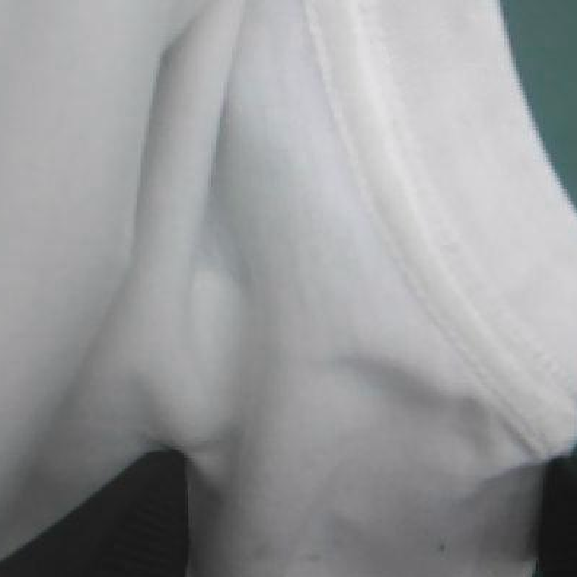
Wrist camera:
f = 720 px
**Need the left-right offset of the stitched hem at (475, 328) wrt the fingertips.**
Just about 1.7cm to the right.

